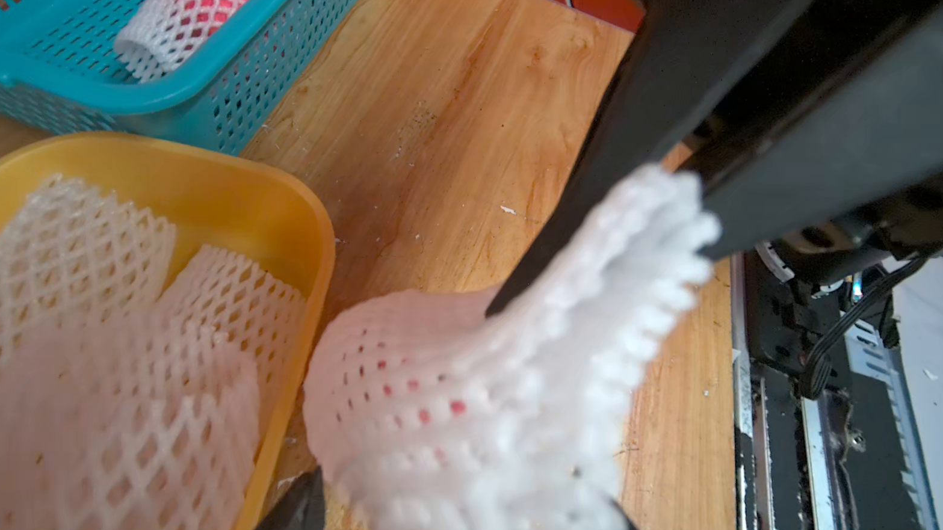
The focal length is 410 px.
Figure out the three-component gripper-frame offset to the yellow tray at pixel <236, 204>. 11.7 centimetres left; 1.3 centimetres up; 15.2 centimetres forward.
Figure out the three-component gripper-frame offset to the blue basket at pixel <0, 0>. 32.3 centimetres left; 11.3 centimetres up; 27.8 centimetres forward.
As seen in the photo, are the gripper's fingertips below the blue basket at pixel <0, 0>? Yes.
